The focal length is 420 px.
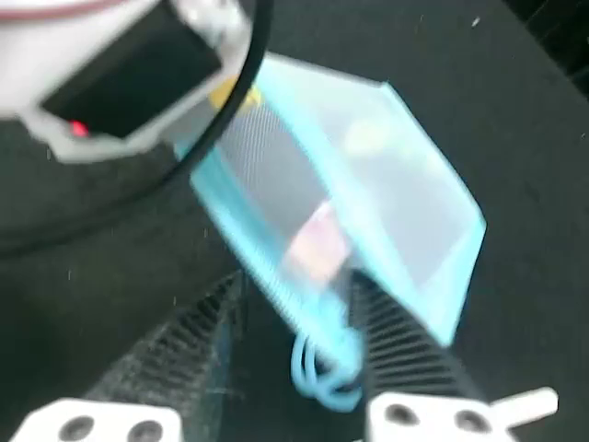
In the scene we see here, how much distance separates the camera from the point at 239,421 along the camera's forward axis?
0.225 metres

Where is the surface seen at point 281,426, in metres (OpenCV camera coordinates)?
(-0.004, 0.114, 0.229)

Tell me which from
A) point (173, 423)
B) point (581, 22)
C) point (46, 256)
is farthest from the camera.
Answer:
point (581, 22)

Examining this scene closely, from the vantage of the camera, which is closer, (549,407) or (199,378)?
(199,378)

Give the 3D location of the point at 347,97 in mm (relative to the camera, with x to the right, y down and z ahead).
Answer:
(42, -85, 295)

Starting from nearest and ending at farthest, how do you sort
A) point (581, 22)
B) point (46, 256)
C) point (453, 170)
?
point (46, 256)
point (453, 170)
point (581, 22)

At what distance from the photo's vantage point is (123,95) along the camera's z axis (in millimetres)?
92

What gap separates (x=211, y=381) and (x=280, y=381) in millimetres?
159

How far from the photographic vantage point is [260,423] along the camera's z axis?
227 millimetres

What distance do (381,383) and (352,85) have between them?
0.256 meters

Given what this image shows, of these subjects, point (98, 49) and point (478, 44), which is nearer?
point (98, 49)

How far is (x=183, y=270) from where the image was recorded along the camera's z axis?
24.0cm

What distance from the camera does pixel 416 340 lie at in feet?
0.317

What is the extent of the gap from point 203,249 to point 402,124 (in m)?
0.170

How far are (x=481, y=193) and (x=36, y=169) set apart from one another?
292mm

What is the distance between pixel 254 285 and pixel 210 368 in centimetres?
15.8

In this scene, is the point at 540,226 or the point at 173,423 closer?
the point at 173,423

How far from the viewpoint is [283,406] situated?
0.232 meters

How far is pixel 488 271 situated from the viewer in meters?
0.289

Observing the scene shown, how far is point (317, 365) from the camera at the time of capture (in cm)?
24.3

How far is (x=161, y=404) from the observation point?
79mm

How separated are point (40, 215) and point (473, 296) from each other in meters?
0.271

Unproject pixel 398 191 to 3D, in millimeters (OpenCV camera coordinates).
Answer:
(74, -18, 278)
